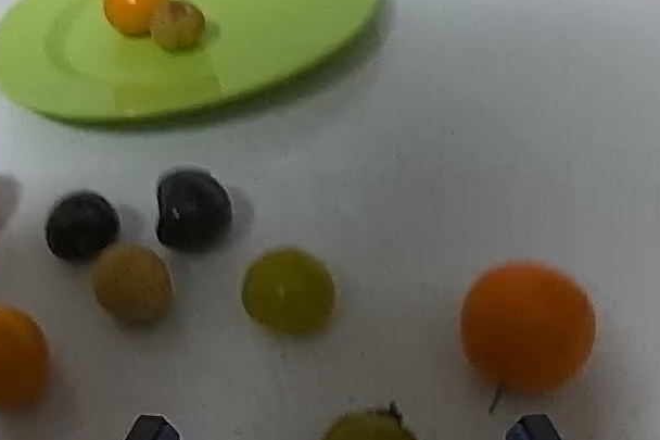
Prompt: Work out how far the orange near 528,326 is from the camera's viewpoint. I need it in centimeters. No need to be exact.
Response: 17

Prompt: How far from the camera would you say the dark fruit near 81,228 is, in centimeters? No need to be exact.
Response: 22

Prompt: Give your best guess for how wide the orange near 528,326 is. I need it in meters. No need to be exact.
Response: 0.04

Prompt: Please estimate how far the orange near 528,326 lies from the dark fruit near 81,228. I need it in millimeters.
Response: 153

